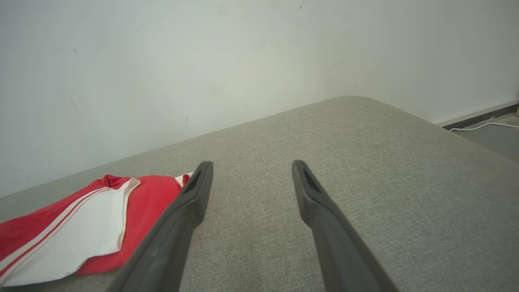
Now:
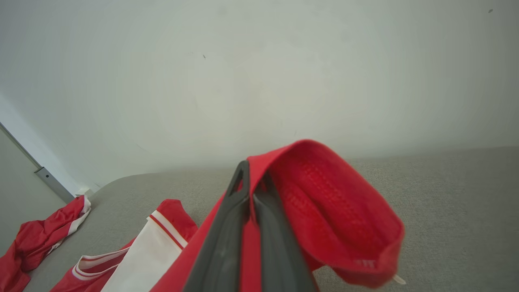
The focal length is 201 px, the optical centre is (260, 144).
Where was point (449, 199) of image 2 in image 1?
[285, 128]
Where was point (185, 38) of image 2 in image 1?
[54, 43]
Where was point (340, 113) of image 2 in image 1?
[220, 96]
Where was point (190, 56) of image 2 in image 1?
[62, 60]
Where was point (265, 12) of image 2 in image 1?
[131, 13]
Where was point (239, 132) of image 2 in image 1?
[134, 132]
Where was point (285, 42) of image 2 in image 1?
[156, 39]
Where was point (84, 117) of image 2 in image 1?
out of view
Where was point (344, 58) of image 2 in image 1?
[209, 49]
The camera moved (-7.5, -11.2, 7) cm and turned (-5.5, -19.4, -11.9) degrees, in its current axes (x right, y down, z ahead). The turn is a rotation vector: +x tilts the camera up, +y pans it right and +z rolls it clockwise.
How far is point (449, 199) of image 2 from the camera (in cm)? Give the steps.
Match in image 1: (285, 128)
Lens distortion: too large to triangulate
Depth by eye ≈ 25.2 cm
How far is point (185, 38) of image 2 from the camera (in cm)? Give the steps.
Match in image 1: (54, 43)
Lens distortion: too large to triangulate
Depth by eye ≈ 45.5 cm
